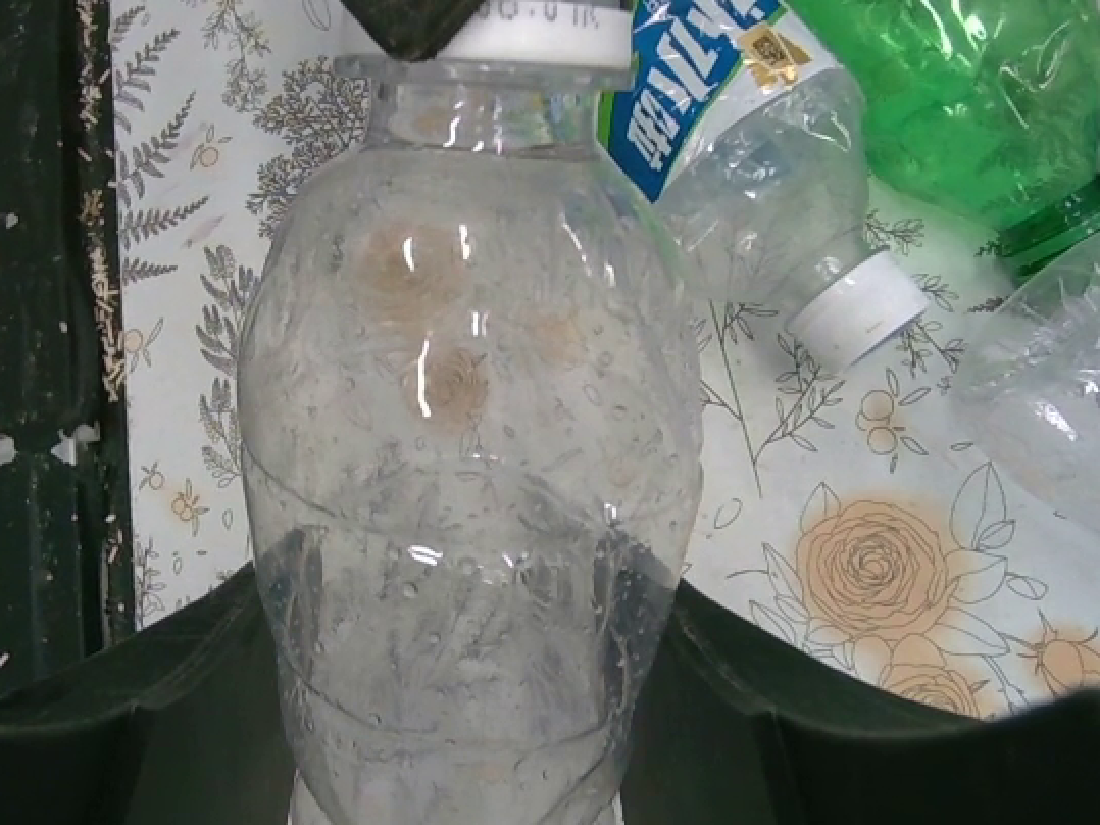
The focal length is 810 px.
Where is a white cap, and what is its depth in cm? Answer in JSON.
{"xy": [878, 299], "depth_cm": 19.5}
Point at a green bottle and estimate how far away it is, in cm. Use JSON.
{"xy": [972, 47], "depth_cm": 19.9}
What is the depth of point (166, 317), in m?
0.285
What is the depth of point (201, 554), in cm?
26.9
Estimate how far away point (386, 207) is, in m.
0.081
